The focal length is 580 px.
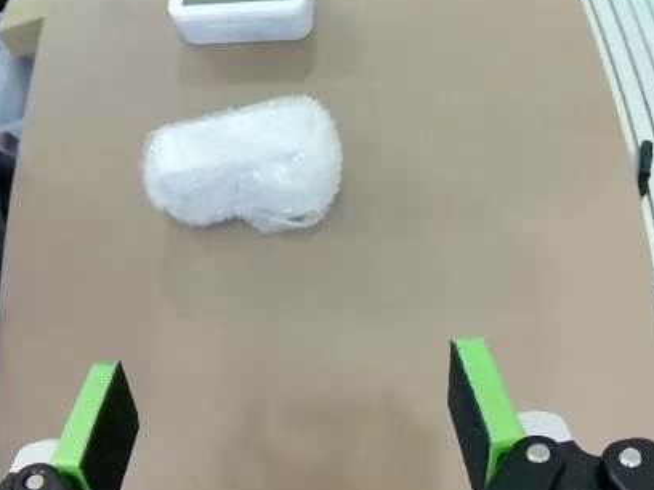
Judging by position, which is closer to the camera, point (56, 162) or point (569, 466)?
point (569, 466)

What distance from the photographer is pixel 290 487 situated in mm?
433

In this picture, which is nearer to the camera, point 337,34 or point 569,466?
point 569,466

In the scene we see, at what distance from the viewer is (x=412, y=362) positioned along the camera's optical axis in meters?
0.451

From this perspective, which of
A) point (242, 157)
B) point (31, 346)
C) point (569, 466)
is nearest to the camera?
point (569, 466)

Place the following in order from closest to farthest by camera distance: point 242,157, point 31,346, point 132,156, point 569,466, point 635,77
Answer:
1. point 569,466
2. point 242,157
3. point 31,346
4. point 132,156
5. point 635,77

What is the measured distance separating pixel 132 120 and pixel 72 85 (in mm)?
93

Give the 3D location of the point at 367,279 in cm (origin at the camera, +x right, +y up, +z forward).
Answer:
(3.3, -2.8, 47.3)

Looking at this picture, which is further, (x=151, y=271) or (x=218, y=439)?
(x=151, y=271)

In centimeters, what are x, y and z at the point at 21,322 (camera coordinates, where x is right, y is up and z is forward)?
(-28.5, -7.7, 49.3)

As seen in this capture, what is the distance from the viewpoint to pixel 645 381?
1.386 feet

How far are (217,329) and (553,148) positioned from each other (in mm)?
329

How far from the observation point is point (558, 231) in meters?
0.465

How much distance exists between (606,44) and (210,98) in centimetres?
49.7

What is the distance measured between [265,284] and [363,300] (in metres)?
0.082

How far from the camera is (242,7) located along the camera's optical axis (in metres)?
0.505

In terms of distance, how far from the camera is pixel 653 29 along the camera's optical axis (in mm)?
654

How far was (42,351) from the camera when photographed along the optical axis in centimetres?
48.4

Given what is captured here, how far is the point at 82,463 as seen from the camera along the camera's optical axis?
103mm

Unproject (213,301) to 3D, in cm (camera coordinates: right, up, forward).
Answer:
(-9.4, -4.8, 48.0)

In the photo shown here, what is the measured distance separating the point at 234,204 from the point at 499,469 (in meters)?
0.372

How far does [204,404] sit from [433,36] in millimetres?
393

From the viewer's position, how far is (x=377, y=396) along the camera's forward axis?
446 mm
